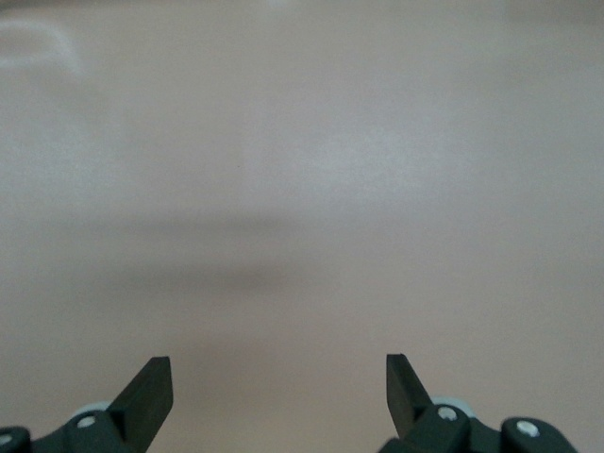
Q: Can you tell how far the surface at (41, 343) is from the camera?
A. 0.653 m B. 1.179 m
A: A
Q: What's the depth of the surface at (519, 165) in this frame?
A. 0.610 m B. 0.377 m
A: A
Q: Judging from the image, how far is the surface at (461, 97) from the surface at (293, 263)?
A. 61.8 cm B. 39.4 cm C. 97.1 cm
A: B
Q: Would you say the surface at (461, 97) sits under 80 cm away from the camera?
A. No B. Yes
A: B
